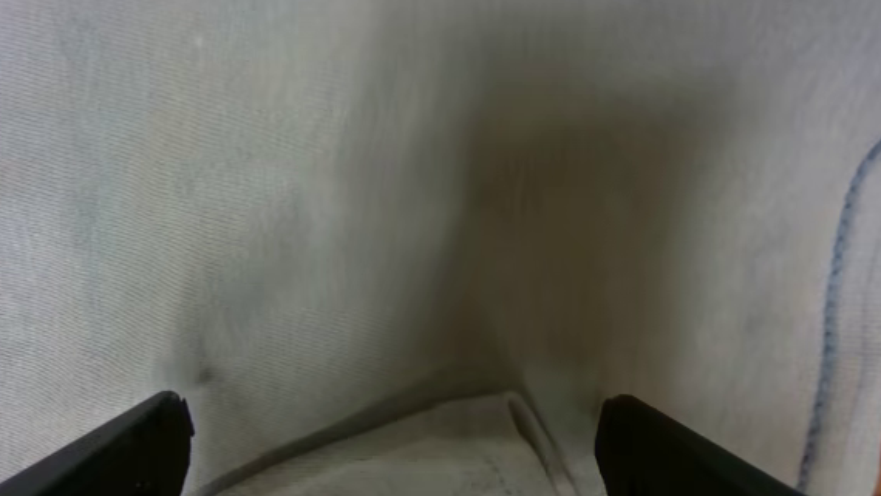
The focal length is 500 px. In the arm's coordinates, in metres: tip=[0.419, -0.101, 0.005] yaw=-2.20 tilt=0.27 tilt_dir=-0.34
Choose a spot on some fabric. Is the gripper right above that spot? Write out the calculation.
Fabric: pixel (309, 192)
Where the gripper would land: (397, 390)
Error right in the picture ≈ -0.018 m
Error up in the picture ≈ 0.042 m
Picture right, in the arm's axes = (cos(yaw), sin(yaw)) = (cos(-2.20), sin(-2.20)) = (-0.589, -0.808)
Picture up, in the arm's axes = (-sin(yaw), cos(yaw)) = (0.808, -0.589)
Move = error right × picture right + error up × picture up = -0.018 × (-0.589, -0.808) + 0.042 × (0.808, -0.589) = (0.045, -0.010) m
Target = tip + move = (0.419, -0.101) + (0.045, -0.010) = (0.464, -0.111) m
Distance to move = √(0.045² + (-0.010)²) = 0.046 m
Lined up (within 0.02 m)? 0.046 ≥ 0.02, so no
